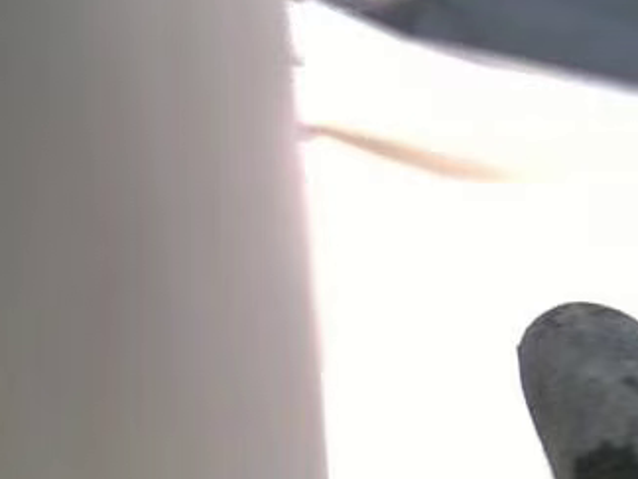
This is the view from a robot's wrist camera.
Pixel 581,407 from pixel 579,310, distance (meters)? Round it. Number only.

0.02

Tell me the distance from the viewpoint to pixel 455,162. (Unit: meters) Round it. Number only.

0.34

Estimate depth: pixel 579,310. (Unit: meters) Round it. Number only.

0.10

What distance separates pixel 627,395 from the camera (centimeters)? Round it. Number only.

8

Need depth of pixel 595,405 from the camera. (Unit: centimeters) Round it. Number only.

8

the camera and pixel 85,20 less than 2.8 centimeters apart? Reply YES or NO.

NO.

